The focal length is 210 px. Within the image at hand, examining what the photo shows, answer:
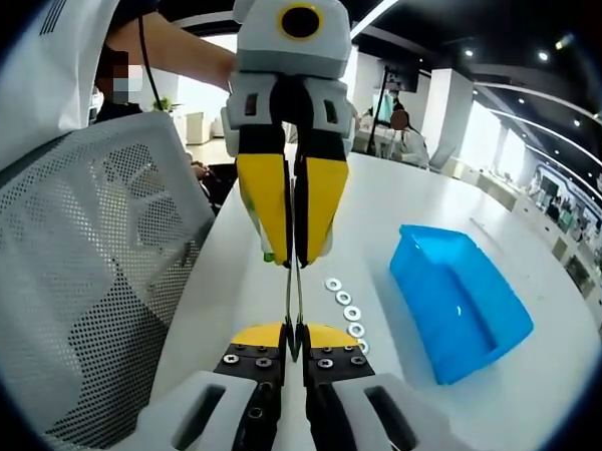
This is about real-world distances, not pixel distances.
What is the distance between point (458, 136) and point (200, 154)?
4.868 meters

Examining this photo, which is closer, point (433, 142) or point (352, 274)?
point (352, 274)

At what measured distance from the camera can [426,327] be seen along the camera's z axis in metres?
0.146

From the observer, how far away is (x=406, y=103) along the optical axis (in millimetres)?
3463

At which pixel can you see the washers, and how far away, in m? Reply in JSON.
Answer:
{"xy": [343, 298], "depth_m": 0.186}

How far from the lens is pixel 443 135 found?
317.4 cm

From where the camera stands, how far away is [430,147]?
3433 mm

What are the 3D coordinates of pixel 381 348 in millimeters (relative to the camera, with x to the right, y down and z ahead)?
(66, 99, 142)

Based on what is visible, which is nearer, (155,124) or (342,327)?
(342,327)

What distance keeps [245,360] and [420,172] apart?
34.94 inches

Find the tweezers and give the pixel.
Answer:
[292, 303]

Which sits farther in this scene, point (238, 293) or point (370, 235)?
point (370, 235)

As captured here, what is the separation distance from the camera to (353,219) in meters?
0.317

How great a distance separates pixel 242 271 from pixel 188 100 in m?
4.881

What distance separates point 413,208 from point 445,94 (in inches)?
167.40

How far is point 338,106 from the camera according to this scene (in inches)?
4.58

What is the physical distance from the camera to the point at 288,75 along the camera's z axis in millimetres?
122

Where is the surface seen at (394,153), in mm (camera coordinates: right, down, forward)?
(1037, -794, 2095)

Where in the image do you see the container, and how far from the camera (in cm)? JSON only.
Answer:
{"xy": [460, 296], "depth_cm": 19.4}

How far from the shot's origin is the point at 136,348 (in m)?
0.110
